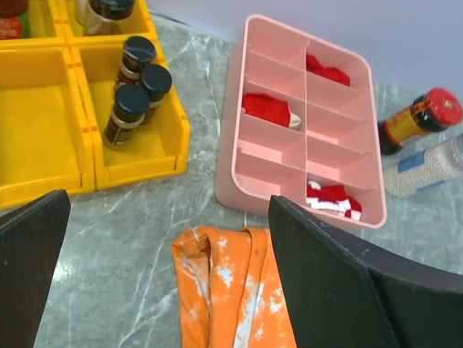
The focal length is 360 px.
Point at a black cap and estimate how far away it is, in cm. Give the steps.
Position in the image: (154, 79)
Endpoints: (143, 70), (167, 92)
Apparent size = sqrt((167 - 143)^2 + (92 - 70)^2) = 33 px
Physical size: about 3.8 cm
Distance from the camera = focal length * physical size / apparent size = 360 * 3.8 / 33 = 41.5 cm
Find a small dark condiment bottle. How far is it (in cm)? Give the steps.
Position in the image: (435, 111)
Endpoints: (410, 105), (424, 136)
Apparent size = sqrt((424 - 410)^2 + (136 - 105)^2) = 34 px
Physical size: about 5.4 cm
Distance from the camera = focal length * physical size / apparent size = 360 * 5.4 / 34 = 57.2 cm
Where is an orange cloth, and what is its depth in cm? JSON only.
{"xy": [236, 332], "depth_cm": 40.4}
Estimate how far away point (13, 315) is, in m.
0.10
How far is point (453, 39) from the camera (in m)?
0.62
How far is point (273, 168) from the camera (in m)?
0.50
